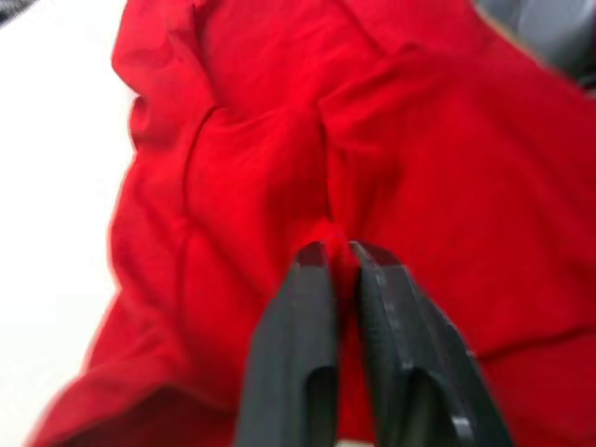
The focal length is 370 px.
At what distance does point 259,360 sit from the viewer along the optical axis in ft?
0.199

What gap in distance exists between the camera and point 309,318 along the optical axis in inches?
2.57

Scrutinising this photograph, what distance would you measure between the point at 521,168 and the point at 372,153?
0.052 m

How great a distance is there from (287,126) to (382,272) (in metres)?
0.077

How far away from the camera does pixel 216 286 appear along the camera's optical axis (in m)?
0.116

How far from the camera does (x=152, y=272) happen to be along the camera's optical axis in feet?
0.415

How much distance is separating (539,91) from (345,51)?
0.083 metres

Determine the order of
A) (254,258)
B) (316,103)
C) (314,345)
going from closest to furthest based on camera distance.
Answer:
(314,345) → (254,258) → (316,103)

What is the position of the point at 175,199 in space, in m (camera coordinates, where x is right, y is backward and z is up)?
(-0.046, -0.138, 0.009)

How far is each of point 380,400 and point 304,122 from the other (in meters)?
0.099

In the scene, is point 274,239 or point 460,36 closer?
point 274,239

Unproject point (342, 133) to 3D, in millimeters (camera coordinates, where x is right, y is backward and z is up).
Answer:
(16, -132, 32)

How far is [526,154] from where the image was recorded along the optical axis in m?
0.129

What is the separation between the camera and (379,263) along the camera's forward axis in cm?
7.7

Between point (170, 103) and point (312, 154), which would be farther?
point (170, 103)

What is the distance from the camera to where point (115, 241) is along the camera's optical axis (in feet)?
0.463

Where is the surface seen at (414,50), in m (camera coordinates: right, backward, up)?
(0.052, -0.161, 0.076)

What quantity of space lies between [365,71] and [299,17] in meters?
0.067

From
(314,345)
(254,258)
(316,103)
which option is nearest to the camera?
(314,345)

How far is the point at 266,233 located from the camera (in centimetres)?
11.1

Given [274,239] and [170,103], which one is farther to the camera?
[170,103]

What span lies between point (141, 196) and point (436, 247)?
11.4 centimetres

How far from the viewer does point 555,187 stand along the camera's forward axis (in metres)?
0.121
